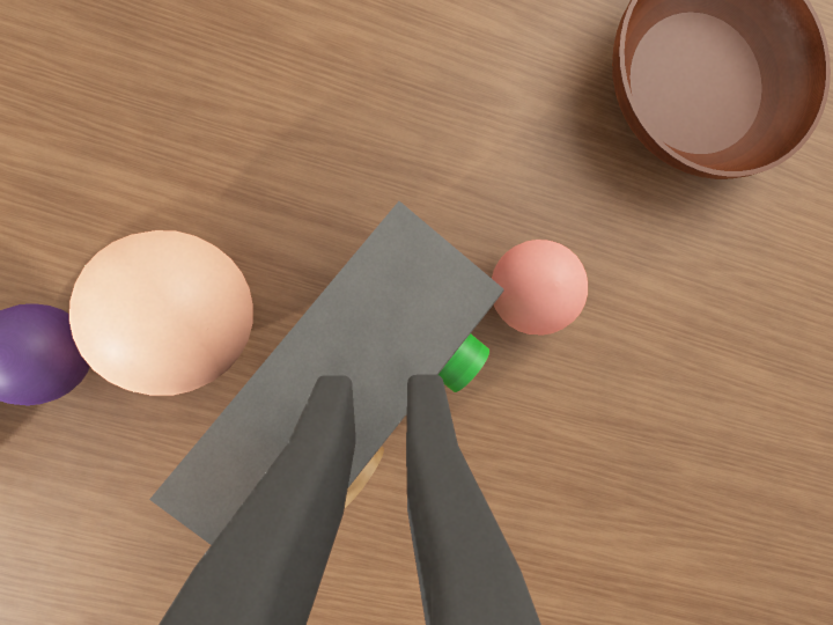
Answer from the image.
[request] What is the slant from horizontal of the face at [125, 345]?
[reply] 23 deg.
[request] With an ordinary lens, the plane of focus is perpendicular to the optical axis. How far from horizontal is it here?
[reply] 8 deg.
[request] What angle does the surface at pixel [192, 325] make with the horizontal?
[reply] 36 deg.
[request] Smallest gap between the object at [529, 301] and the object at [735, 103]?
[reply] 0.07 m.
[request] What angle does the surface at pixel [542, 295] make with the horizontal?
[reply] 21 deg.
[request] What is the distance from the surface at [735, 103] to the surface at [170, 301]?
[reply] 0.29 m.
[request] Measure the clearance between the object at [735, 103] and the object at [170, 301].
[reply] 0.19 m.
